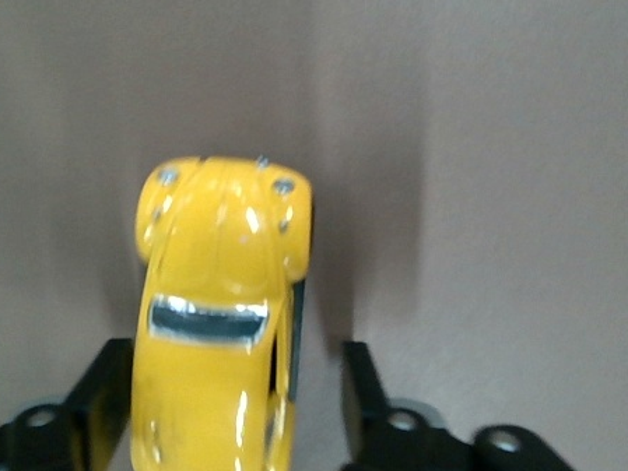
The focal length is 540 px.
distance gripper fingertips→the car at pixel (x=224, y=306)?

Approximately 1.8 in.

